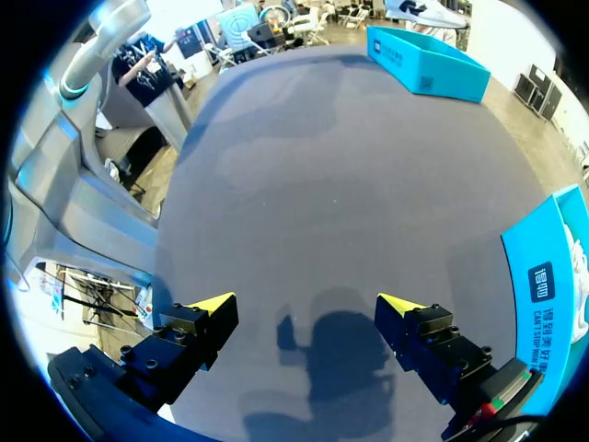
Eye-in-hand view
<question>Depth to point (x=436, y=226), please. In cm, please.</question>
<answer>23.8</answer>
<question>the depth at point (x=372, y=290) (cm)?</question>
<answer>22.3</answer>
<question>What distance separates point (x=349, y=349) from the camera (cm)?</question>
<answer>19.9</answer>
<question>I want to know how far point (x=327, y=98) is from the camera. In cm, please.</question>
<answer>39.1</answer>
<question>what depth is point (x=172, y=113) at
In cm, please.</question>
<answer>105.3</answer>
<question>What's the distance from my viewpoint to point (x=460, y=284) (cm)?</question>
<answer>20.0</answer>
